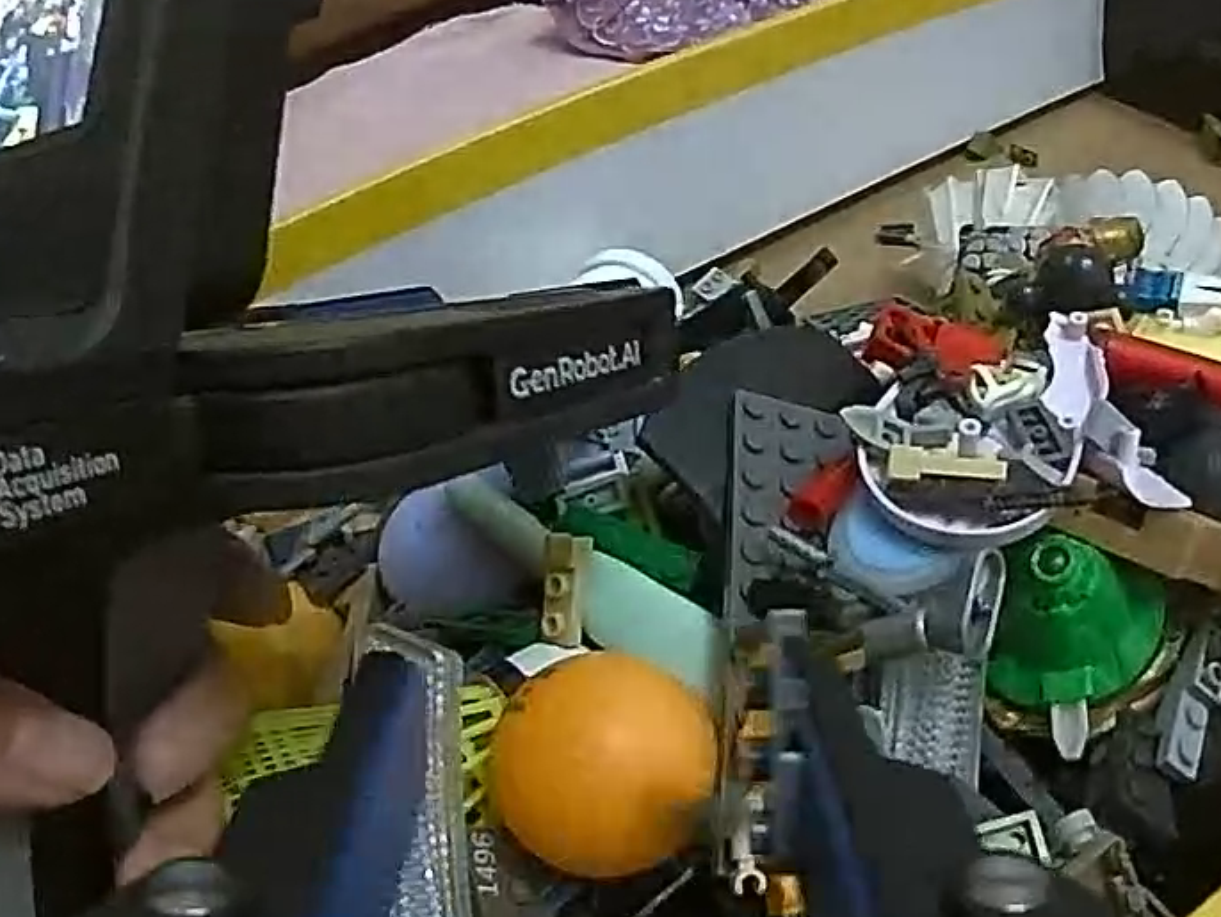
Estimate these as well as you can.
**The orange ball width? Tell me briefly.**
About 3.7 cm, judging by the image.

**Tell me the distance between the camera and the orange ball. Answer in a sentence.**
I'd say 16.7 cm.

